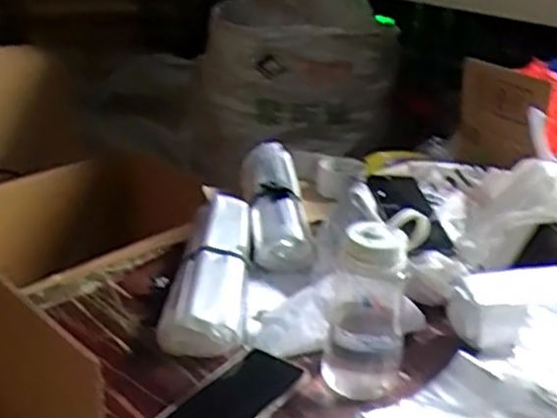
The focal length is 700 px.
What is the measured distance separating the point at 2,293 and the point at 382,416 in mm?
501

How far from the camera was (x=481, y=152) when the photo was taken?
117.2 cm

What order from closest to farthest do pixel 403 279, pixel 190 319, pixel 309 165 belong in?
pixel 403 279 → pixel 190 319 → pixel 309 165

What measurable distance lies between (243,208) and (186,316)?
1.000ft

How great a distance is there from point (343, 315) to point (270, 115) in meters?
1.613

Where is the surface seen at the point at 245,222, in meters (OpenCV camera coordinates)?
(-0.047, 0.019, 1.010)

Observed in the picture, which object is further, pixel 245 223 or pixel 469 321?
pixel 245 223

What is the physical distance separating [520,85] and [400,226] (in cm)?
46.0

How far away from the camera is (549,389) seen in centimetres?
67.9

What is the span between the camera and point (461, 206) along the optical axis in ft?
3.137

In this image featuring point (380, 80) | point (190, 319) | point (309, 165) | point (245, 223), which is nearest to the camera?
point (190, 319)

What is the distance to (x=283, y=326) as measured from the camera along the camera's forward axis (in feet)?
2.634

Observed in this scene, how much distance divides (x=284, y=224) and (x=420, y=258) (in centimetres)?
20.3

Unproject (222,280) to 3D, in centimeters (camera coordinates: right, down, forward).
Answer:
(-6.8, 8.6, 84.7)

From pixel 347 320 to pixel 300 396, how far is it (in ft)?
0.307

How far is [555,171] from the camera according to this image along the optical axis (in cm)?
89.2

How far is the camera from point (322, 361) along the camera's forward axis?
0.767m

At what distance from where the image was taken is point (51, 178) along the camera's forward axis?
205.2 centimetres

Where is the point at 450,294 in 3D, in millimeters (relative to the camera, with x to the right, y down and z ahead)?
(202, 100, 826)

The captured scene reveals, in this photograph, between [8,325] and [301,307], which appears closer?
[301,307]

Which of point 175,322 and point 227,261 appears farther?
point 227,261

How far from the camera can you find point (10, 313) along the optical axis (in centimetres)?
91.8

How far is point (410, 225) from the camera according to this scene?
71.9 cm
